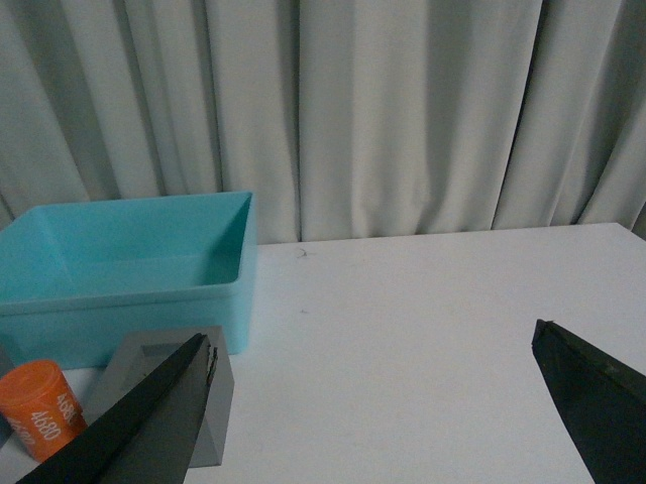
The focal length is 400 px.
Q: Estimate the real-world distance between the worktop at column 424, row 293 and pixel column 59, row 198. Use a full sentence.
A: The actual distance between the worktop at column 424, row 293 and pixel column 59, row 198 is close to 544 mm.
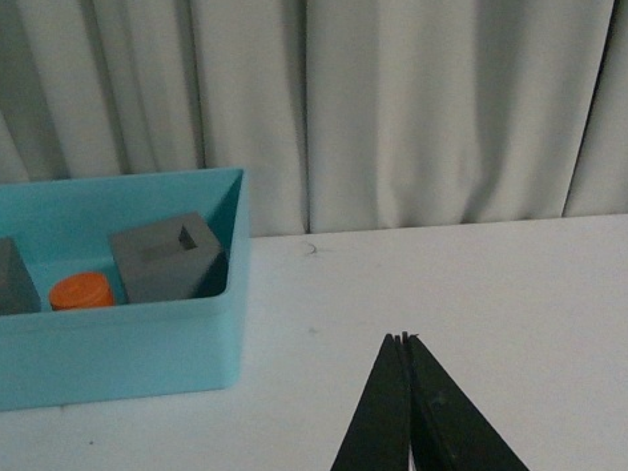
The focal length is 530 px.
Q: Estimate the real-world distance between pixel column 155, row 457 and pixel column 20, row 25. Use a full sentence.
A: The actual distance between pixel column 155, row 457 and pixel column 20, row 25 is close to 428 mm.
